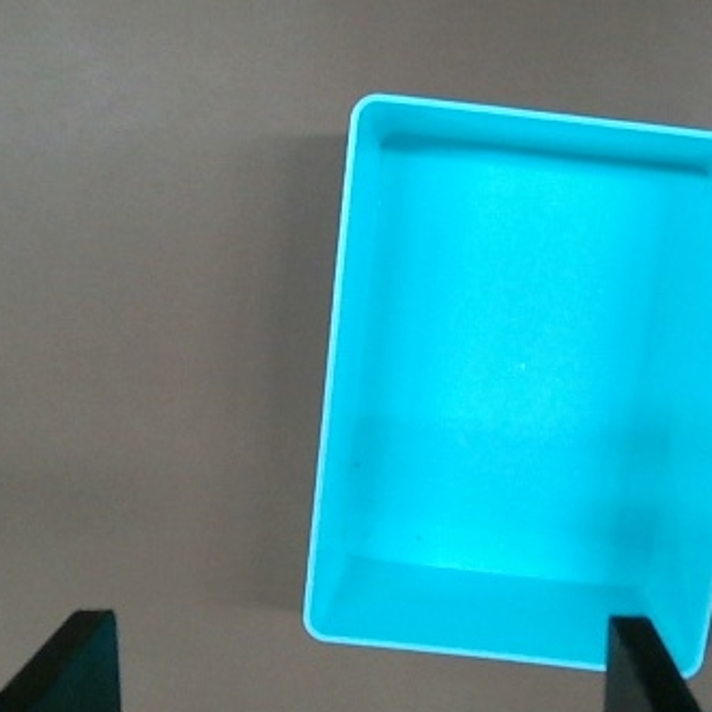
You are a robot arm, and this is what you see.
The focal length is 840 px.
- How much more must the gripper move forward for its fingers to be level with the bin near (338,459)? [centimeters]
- Around 35.4 centimeters to go.
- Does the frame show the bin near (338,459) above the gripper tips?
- Yes.
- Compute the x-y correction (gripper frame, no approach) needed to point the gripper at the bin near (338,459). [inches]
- The gripper should go 1.6 inches left and 2.4 inches down.
